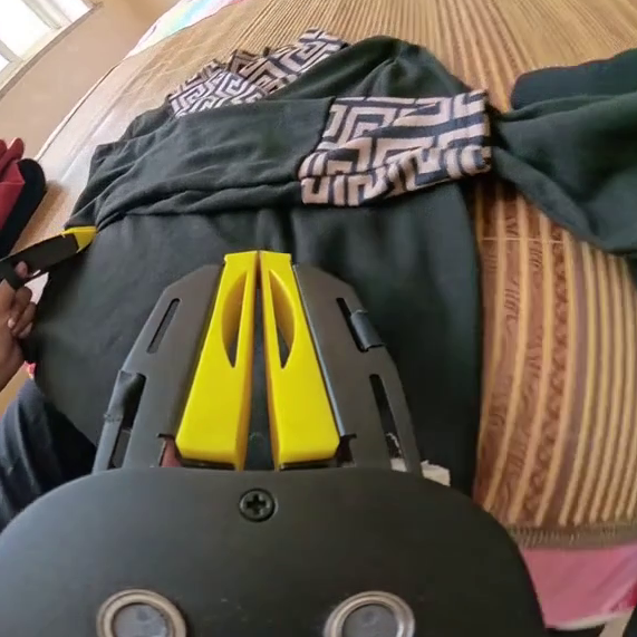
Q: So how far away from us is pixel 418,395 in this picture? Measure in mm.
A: 168 mm
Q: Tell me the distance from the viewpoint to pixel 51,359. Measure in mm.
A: 255 mm
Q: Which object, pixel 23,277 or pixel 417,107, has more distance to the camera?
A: Pixel 23,277
